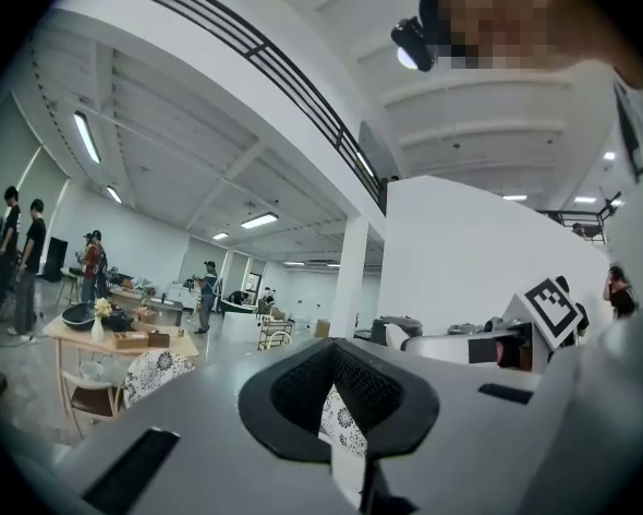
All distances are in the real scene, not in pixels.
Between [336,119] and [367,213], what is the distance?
4.844ft

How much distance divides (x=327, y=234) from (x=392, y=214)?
1315 millimetres

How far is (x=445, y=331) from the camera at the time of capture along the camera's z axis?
1.930 metres

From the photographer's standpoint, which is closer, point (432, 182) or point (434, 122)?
point (432, 182)

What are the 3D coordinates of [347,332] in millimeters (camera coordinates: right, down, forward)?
(302, 895, 1842)

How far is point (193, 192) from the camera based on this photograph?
8.608ft

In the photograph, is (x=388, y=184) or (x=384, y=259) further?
(x=388, y=184)

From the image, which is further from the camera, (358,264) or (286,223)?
(286,223)

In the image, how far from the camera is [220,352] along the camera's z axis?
8.103ft

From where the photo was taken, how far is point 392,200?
301.0 cm

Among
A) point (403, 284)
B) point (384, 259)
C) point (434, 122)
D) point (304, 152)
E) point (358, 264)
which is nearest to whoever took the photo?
point (304, 152)

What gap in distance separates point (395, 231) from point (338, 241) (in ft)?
4.912

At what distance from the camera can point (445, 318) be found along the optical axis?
1985 millimetres

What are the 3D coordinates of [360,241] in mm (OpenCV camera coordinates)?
(515, -212, 2145)

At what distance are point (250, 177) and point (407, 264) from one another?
277.4 cm

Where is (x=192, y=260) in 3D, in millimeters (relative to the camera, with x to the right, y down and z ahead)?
(-4319, 77, 4733)

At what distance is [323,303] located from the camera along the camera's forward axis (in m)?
4.881

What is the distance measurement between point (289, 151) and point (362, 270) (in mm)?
1612

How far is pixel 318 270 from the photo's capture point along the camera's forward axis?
533.5cm

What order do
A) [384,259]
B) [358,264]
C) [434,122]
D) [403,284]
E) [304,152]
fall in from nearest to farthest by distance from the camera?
[304,152] → [358,264] → [403,284] → [384,259] → [434,122]

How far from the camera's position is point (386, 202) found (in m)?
3.139

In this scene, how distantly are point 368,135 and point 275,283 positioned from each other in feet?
16.643

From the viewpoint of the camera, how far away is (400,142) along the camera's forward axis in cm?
415.2
